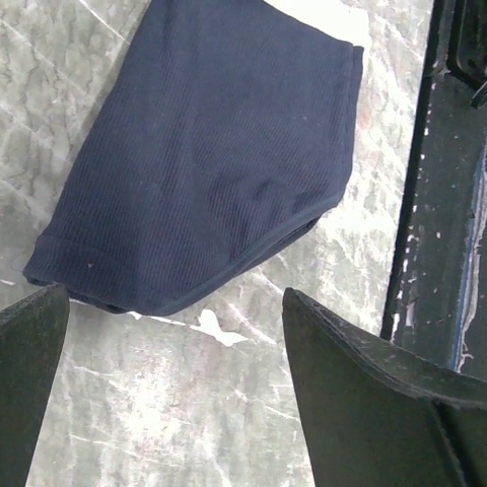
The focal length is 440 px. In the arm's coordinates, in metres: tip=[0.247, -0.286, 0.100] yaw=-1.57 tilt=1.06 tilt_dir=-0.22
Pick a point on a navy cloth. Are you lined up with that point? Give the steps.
Navy cloth: pixel (212, 169)
Where the gripper would land, going straight down: (122, 298)
Gap right in the image ≈ 0.046 m
Gap up in the image ≈ 0.070 m
Image right, in the arm's axes = (cos(yaw), sin(yaw)) = (cos(-1.57), sin(-1.57)) = (0.001, -1.000)
Image up, in the arm's axes = (-sin(yaw), cos(yaw)) = (1.000, 0.001)
Move = gap right × image right + gap up × image up = 0.046 × (0.001, -1.000) + 0.070 × (1.000, 0.001) = (0.070, -0.046) m
Goal = tip + move = (0.247, -0.286) + (0.070, -0.046) = (0.317, -0.332) m
Distance to move = √(0.070² + (-0.046)²) = 0.084 m
Lined up (within 0.02 m)? 0.084 ≥ 0.02, so no
